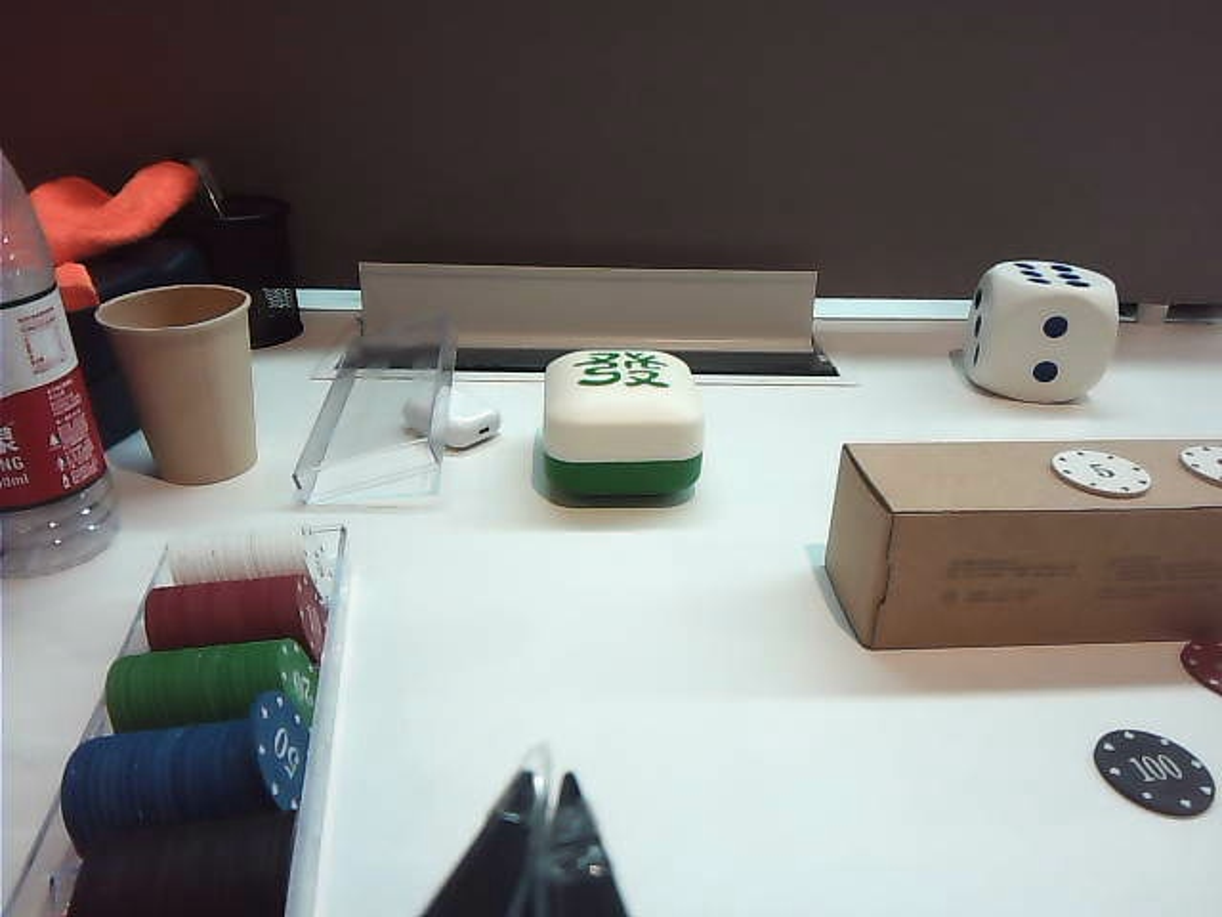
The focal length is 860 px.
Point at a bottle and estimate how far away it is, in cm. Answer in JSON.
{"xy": [58, 501], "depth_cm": 39.0}
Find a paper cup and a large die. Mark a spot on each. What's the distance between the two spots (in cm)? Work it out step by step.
Paper cup: at (180, 339), depth: about 43.5 cm
Large die: at (1045, 316), depth: about 58.5 cm
Offset in the image plane: about 50.5 cm
Depth offset = 58.5 - 43.5 = 15.0 cm
Total distance = sqrt(offset in the image plane^2 + depth offset^2) = sqrt(50.5^2 + 15.0^2) = 52.7 cm
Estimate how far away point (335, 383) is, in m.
0.59
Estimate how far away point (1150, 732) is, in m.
0.33
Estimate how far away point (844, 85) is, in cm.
67.1
